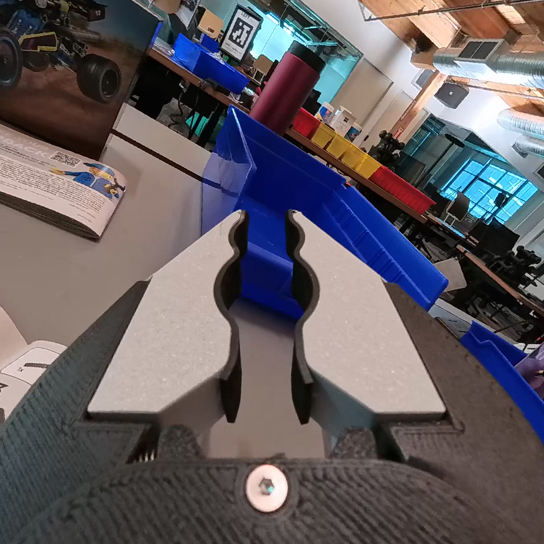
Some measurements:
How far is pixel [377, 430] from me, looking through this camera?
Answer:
0.066 meters.
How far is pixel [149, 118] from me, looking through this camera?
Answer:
0.548 meters.
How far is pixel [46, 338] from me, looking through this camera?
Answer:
0.167 meters.
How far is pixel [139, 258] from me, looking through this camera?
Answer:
0.256 meters.
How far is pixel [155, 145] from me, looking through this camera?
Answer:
0.466 meters.
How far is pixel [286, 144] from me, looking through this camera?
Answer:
0.486 meters.
